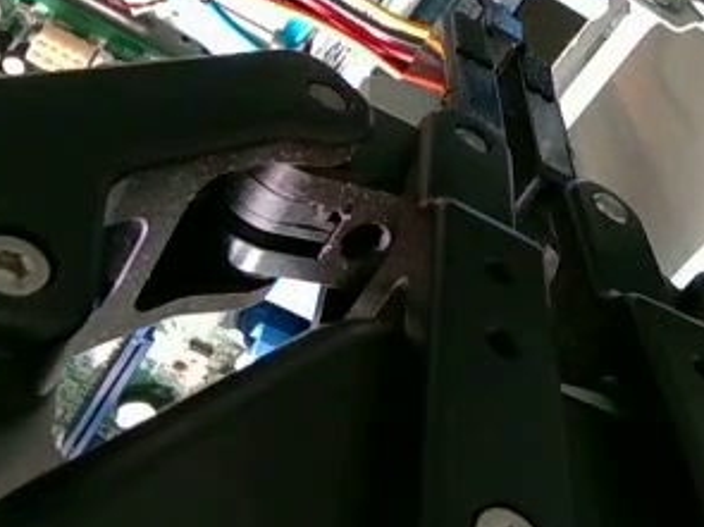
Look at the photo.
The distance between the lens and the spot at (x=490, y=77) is 0.143 m.
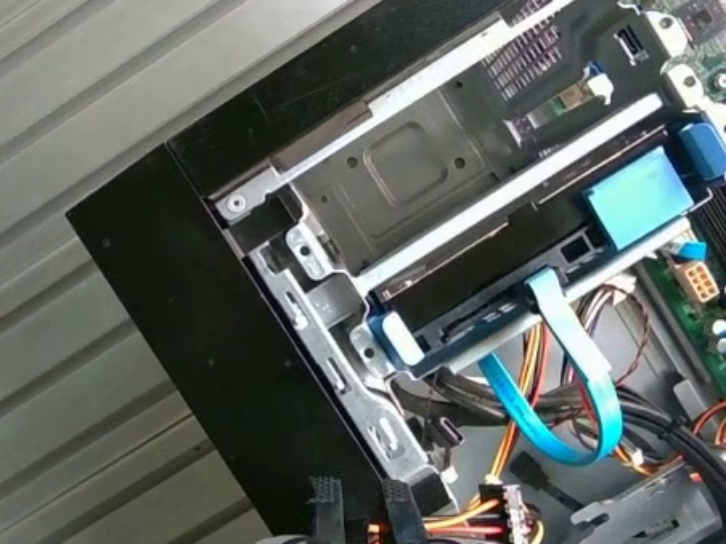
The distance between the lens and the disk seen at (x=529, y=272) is 0.198 m.
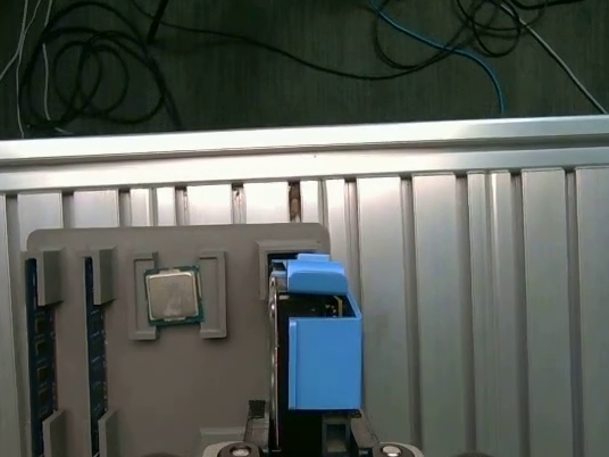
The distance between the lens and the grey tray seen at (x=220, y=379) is 0.305 m.
